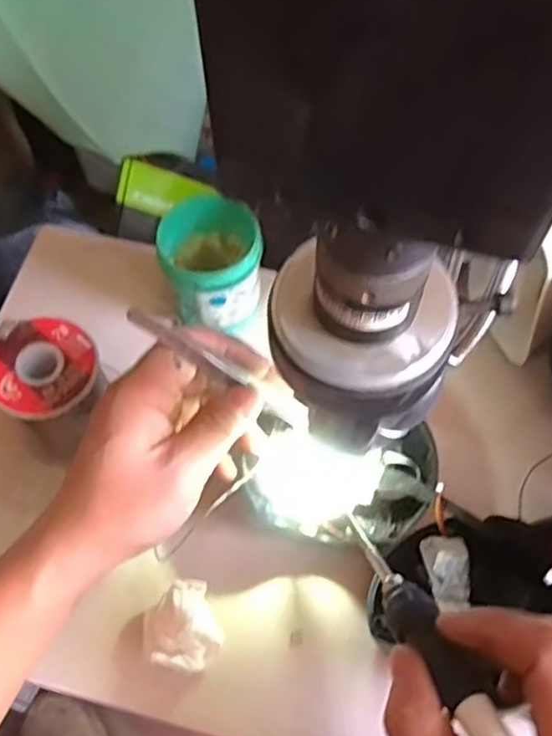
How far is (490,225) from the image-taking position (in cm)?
13.0

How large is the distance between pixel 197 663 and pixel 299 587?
7.2 cm

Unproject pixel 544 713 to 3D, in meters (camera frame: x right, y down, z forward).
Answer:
(0.089, 0.115, 0.205)

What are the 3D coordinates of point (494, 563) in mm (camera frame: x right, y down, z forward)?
(129, 117, 379)

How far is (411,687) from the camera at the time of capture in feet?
0.782

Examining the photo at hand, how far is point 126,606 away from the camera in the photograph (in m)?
0.374

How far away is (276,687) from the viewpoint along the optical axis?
0.349 metres

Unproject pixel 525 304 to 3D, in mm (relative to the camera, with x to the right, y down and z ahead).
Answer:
(144, -33, 394)

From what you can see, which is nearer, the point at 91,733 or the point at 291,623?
the point at 291,623

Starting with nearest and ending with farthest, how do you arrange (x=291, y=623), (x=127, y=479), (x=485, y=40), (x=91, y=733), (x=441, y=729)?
(x=485, y=40) < (x=441, y=729) < (x=127, y=479) < (x=291, y=623) < (x=91, y=733)

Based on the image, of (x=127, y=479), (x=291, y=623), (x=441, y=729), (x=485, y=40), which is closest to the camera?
(x=485, y=40)

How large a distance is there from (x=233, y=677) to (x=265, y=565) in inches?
2.55

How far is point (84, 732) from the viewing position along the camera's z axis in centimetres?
69.7

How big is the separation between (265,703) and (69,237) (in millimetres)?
347

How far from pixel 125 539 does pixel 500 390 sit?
0.255 m

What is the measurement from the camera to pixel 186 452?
31.4 cm

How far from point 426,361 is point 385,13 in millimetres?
109

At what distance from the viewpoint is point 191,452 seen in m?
0.315

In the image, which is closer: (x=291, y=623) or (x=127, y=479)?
(x=127, y=479)

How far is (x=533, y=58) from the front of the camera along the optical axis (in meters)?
0.101

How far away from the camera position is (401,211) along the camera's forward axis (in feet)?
0.439

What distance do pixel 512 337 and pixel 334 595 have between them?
0.628ft
